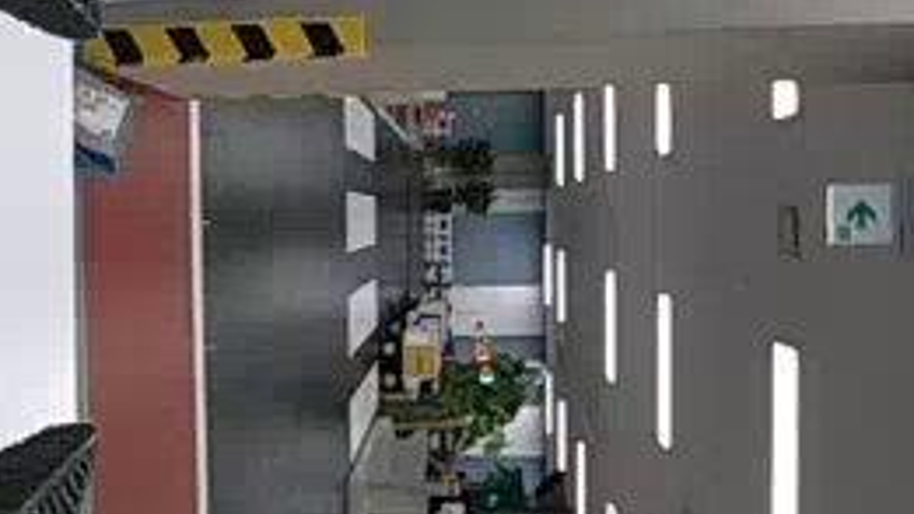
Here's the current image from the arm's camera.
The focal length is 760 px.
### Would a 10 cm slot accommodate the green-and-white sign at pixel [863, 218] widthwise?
no

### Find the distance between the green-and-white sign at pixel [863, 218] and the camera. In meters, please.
2.796 m

